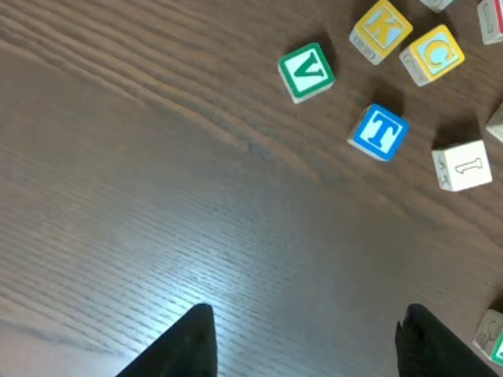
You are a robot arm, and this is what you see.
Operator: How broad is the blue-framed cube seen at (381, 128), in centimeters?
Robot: 3.2
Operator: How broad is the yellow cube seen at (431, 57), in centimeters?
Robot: 3.6
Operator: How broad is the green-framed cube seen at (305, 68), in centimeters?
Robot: 3.3
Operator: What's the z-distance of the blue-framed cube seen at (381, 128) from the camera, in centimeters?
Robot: 30.8
